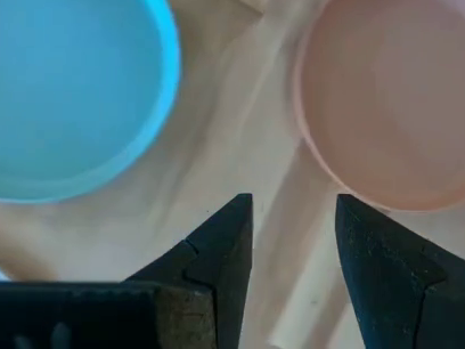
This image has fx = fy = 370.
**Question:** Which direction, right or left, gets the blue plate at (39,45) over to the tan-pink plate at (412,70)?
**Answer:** Right

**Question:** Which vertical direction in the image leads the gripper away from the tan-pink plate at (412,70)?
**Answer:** Down

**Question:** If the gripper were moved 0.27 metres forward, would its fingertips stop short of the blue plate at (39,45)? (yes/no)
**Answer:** No

